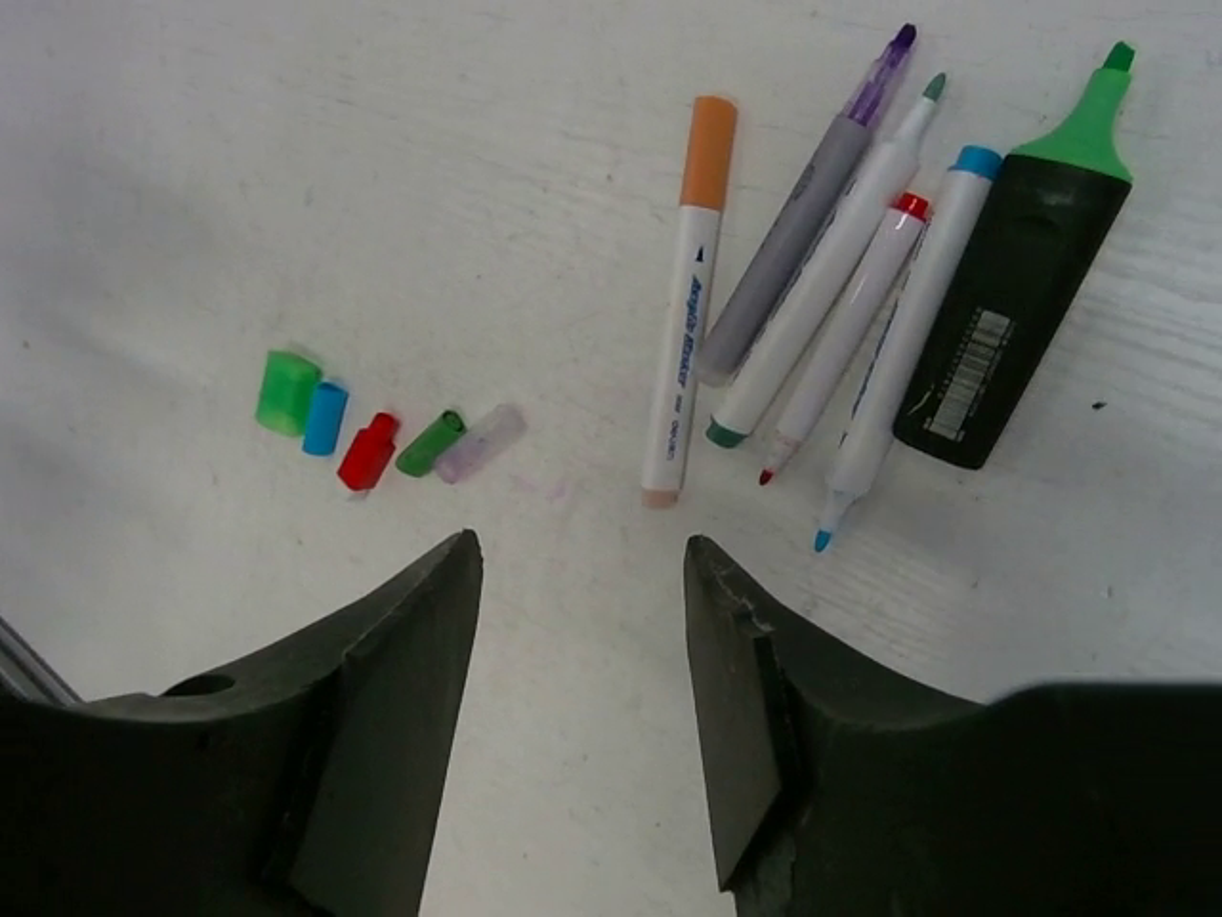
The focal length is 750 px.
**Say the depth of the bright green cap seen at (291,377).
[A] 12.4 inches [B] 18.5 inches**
[A] 12.4 inches

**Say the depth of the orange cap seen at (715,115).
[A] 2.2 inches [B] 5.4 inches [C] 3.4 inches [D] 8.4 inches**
[D] 8.4 inches

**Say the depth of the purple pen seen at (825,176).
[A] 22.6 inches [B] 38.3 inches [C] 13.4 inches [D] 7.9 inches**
[D] 7.9 inches

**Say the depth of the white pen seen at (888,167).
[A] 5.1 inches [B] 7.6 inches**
[B] 7.6 inches

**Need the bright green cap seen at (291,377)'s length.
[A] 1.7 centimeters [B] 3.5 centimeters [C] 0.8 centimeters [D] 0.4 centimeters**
[B] 3.5 centimeters

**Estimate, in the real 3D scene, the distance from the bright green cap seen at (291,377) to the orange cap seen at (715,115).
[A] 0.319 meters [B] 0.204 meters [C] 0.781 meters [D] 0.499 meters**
[B] 0.204 meters

